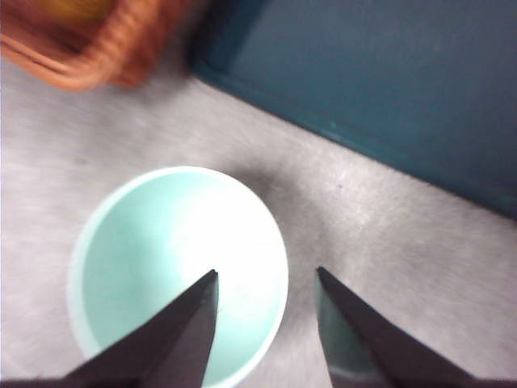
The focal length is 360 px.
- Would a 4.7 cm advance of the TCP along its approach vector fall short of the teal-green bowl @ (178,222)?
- yes
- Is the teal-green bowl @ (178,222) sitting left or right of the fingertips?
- Should be left.
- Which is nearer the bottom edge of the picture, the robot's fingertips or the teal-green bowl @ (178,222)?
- The robot's fingertips are nearer the bottom of the picture than the teal-green bowl @ (178,222).
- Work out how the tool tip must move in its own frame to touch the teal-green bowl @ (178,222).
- It's 5.8 cm left, 3.3 cm down and 11.3 cm forward.
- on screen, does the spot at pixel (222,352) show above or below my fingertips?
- In the image, the spot at pixel (222,352) is below the fingertips.
